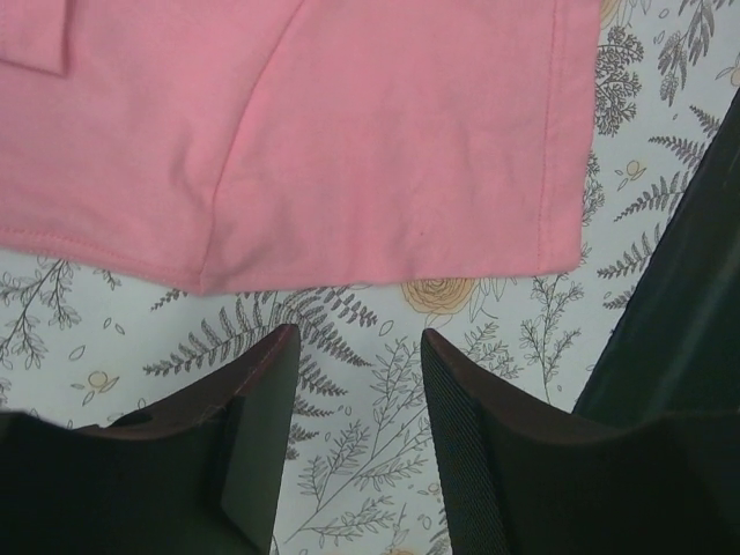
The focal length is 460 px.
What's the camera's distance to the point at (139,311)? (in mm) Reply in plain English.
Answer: Relative to the camera, the point at (139,311) sits at a depth of 190 mm.
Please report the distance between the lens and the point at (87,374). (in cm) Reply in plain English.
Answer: In camera coordinates, the point at (87,374) has a depth of 19.1 cm.
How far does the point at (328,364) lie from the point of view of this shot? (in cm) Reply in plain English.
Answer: From the lens, the point at (328,364) is about 21.7 cm away.
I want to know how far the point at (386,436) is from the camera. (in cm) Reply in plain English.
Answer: The distance between the lens and the point at (386,436) is 23.5 cm.
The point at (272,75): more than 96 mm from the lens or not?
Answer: Yes
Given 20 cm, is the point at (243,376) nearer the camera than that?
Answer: Yes
